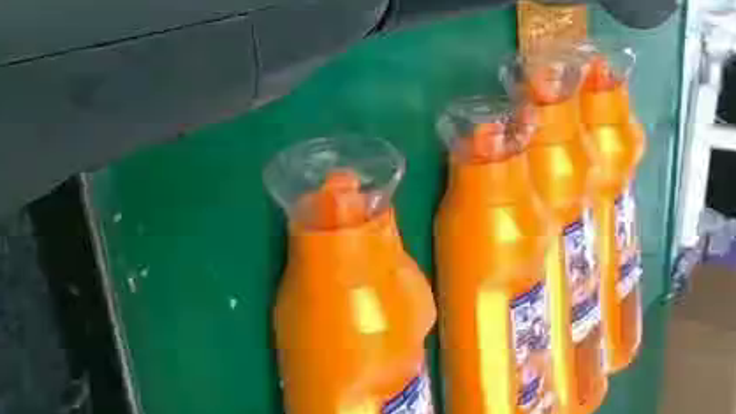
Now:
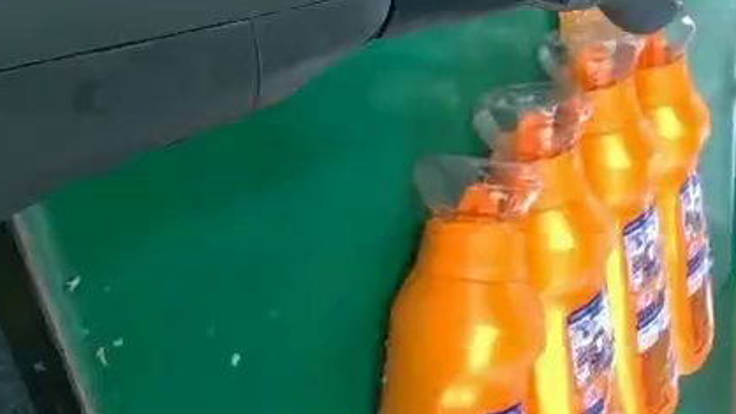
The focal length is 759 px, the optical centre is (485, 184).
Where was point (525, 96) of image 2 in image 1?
[482, 106]
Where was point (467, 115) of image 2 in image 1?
[431, 120]
